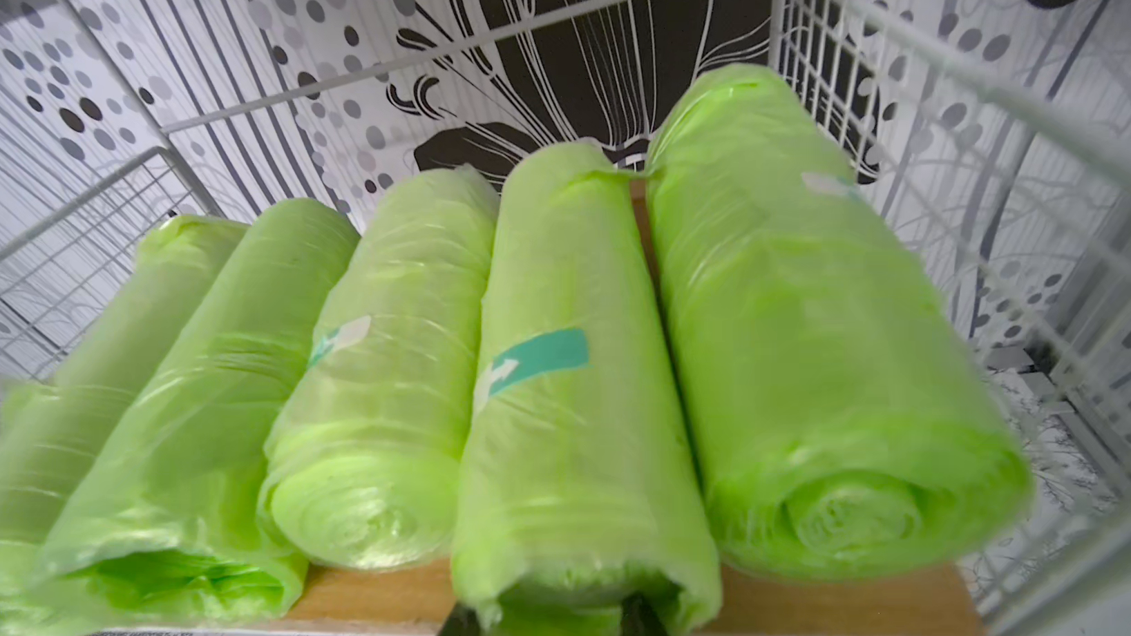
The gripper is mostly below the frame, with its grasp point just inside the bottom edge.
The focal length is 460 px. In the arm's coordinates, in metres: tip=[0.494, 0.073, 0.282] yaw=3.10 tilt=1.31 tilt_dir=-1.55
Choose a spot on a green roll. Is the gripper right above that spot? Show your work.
Green roll: at (566, 400)
Spot straight below the gripper: (552, 622)
Gap right in the image ≈ 0.012 m
Gap up in the image ≈ 0.021 m
Image right, in the arm's axes = (cos(yaw), sin(yaw)) = (cos(3.10), sin(3.10)) = (-0.999, 0.042)
Image up, in the arm's axes = (-sin(yaw), cos(yaw)) = (-0.042, -0.999)
Move = gap right × image right + gap up × image up = 0.012 × (-0.999, 0.042) + 0.021 × (-0.042, -0.999) = (-0.013, -0.020) m
Goal = tip + move = (0.494, 0.073) + (-0.013, -0.020) = (0.481, 0.053) m
Distance to move = √((-0.013)² + (-0.020)²) = 0.024 m
Lined up (within 0.02 m)? 0.024 ≥ 0.02, so no
